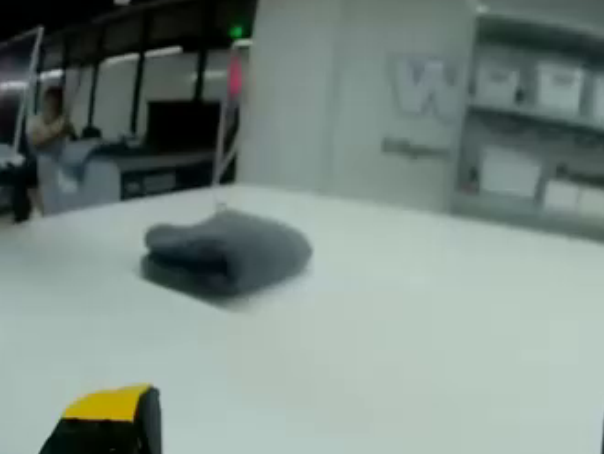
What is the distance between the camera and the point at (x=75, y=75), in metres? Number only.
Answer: 4.601
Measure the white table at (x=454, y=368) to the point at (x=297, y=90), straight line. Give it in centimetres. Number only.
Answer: 268.4
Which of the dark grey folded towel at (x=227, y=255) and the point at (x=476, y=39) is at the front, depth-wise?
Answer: dark grey folded towel at (x=227, y=255)
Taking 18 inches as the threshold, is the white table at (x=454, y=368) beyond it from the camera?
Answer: No
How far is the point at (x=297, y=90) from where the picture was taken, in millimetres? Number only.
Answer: 2748
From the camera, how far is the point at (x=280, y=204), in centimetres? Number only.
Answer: 105.9
